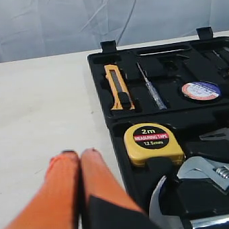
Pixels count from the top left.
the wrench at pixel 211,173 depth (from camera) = 359 millimetres
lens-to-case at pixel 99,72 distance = 555 millimetres
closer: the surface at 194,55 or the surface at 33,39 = the surface at 194,55
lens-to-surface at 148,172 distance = 377 millimetres
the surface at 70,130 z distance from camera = 477 millimetres
